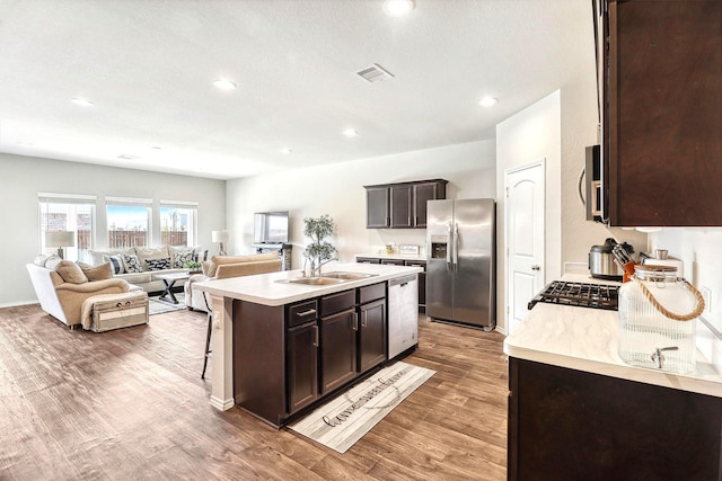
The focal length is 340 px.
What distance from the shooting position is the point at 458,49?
253cm

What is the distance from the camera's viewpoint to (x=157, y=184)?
7.98 m

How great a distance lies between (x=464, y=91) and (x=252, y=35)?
203 cm

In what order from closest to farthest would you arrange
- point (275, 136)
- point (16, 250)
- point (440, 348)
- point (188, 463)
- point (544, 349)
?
point (544, 349), point (188, 463), point (440, 348), point (275, 136), point (16, 250)

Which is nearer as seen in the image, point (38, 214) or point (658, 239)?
point (658, 239)

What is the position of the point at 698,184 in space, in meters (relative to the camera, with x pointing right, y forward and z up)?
(0.76, 0.76, 0.13)

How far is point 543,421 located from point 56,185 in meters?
8.63

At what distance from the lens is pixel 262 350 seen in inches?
93.9

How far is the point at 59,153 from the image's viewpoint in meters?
6.01

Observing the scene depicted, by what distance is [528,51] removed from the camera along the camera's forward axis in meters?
2.58

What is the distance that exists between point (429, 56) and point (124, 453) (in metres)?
3.43

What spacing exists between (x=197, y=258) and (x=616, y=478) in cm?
846

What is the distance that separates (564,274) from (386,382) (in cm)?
198

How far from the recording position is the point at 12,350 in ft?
12.6

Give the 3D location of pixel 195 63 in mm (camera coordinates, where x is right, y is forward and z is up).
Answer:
(-1334, 2732, 1429)

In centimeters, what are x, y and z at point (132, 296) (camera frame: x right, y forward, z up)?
(-325, 481, -80)

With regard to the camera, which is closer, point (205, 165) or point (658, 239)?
point (658, 239)

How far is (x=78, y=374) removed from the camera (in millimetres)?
3197

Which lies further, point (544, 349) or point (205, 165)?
point (205, 165)

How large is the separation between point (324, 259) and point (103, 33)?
509 centimetres

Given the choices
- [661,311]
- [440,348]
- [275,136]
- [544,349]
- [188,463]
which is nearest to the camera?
[661,311]

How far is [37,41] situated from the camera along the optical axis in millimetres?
2402

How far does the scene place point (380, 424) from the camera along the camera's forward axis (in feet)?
7.76
